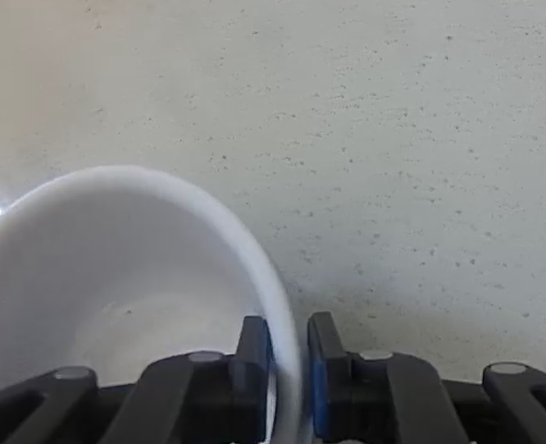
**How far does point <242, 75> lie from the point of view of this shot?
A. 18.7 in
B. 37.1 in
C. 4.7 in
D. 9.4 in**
D.

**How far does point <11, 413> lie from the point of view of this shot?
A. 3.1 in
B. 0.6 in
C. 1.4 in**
A.

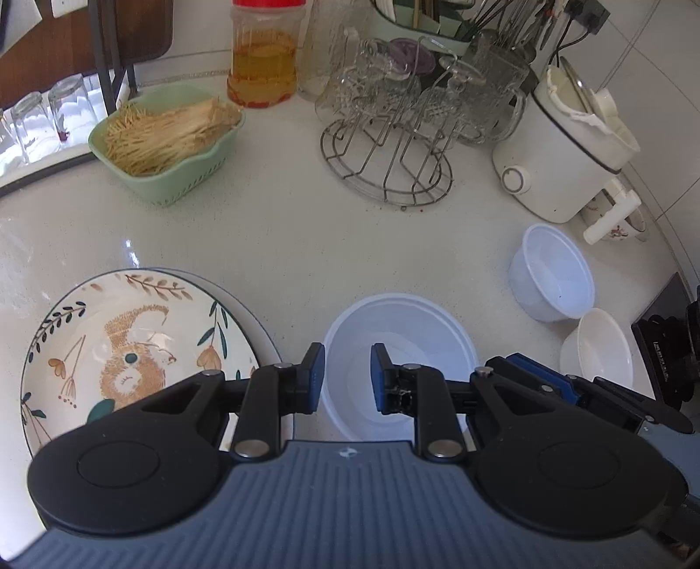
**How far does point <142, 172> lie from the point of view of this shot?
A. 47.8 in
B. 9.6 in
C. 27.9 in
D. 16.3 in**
B.

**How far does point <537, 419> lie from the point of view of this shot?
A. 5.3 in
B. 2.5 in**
B.

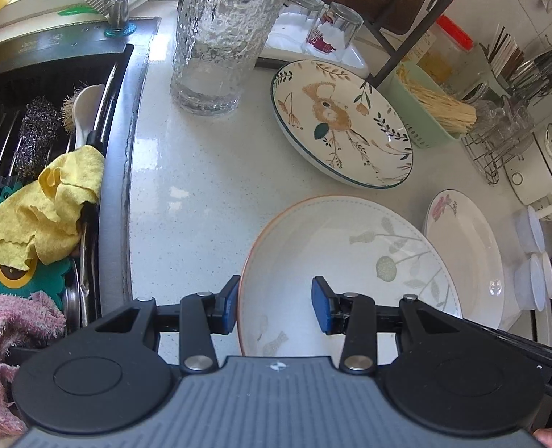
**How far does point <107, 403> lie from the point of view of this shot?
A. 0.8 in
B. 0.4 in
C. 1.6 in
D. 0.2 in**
C.

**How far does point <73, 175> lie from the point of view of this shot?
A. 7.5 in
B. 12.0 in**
A.

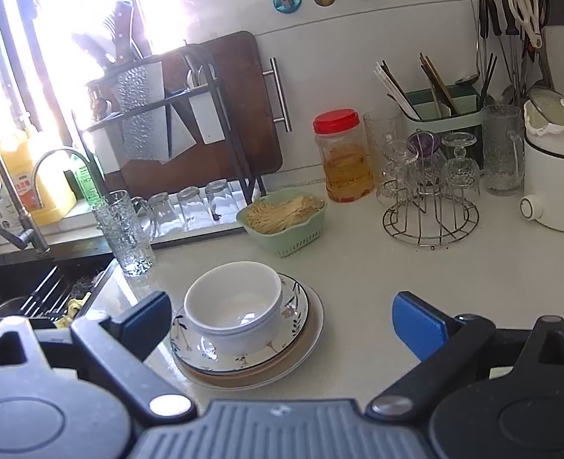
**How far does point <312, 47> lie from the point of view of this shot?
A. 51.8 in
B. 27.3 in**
B.

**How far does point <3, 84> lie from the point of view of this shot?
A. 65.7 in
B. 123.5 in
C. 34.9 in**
C.

